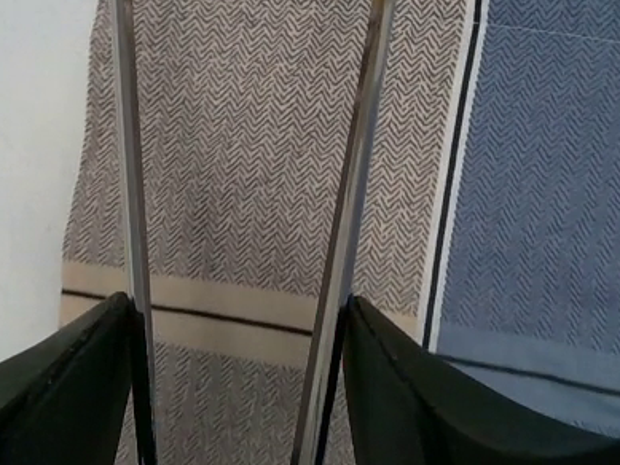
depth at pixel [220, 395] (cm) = 24.7
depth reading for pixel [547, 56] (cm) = 23.6
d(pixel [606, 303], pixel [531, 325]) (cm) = 2.8
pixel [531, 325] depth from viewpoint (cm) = 23.6
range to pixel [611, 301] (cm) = 23.6
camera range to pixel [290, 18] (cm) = 24.2
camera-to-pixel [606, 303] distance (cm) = 23.5
